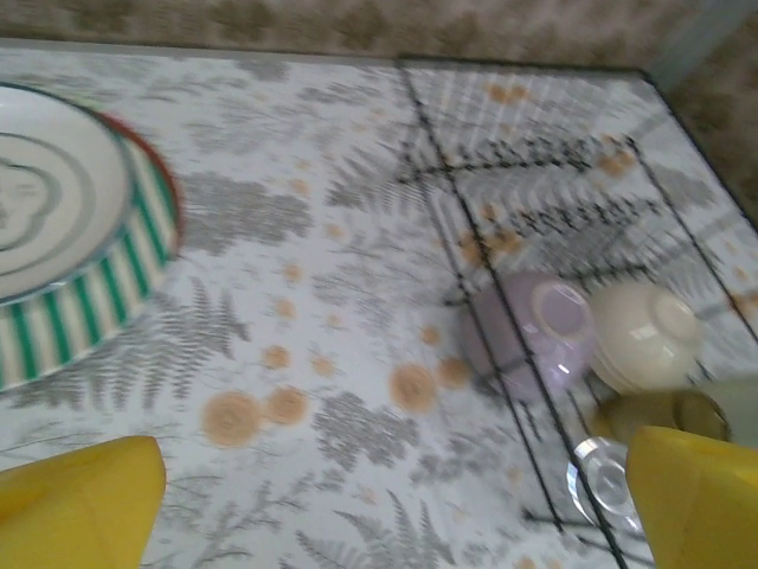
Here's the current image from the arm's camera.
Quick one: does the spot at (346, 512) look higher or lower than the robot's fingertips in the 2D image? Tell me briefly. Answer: The spot at (346, 512) is lower in the 2D image.
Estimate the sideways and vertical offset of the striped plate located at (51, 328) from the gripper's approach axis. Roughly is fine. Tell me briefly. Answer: The gripper should go 23 centimeters left and 9 centimeters down.
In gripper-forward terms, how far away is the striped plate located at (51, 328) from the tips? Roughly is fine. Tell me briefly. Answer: Approx. 19 centimeters.
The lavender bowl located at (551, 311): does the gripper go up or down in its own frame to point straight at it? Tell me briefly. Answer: Shift down.
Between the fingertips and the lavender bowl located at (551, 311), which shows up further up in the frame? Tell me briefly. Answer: The lavender bowl located at (551, 311) is further up in the frame.
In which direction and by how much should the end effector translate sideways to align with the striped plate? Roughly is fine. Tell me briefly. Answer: Just about 23 centimeters left.
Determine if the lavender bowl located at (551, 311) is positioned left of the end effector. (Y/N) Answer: N.
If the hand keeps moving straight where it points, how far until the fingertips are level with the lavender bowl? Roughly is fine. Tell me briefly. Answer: It's 25 centimeters.
